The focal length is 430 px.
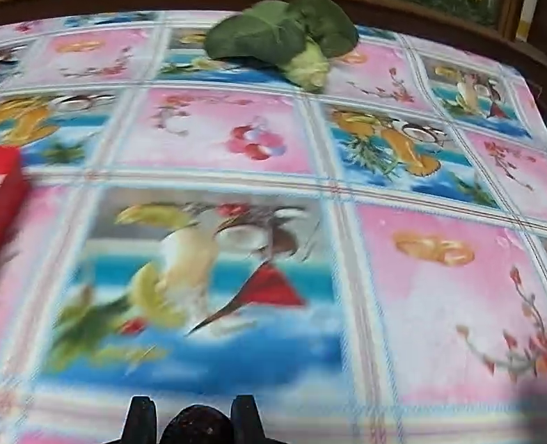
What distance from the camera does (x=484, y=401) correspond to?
16.2 cm

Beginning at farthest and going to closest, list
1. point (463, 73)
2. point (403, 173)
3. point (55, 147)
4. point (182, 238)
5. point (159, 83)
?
1. point (463, 73)
2. point (159, 83)
3. point (403, 173)
4. point (55, 147)
5. point (182, 238)

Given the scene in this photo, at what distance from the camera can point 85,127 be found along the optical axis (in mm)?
285

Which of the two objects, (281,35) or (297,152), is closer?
(297,152)

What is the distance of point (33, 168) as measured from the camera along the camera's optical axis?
240 millimetres

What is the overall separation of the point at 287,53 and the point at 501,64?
13.75 inches

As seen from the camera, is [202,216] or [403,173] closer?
[202,216]

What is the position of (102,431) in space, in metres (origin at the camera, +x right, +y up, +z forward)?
(-0.058, -0.072, 0.127)

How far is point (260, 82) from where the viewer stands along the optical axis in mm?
381

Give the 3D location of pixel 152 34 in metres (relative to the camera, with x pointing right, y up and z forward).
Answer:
(-0.124, 0.214, 0.436)

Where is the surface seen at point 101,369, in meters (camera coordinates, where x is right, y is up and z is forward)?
(-0.065, -0.055, 0.146)

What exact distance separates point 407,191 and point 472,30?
1170 millimetres

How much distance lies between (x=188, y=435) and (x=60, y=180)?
0.185m

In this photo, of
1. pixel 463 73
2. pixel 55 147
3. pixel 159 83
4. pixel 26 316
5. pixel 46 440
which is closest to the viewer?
pixel 46 440

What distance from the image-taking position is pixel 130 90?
13.41 inches

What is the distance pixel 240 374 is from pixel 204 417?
0.048 m

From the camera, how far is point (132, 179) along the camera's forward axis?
240mm

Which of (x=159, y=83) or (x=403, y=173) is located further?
(x=159, y=83)

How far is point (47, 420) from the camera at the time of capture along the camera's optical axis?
0.412 ft

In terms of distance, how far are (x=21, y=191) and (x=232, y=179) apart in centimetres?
12.2

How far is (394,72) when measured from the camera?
17.67 inches

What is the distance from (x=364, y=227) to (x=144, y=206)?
12.0cm

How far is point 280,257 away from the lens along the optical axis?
20.7 centimetres
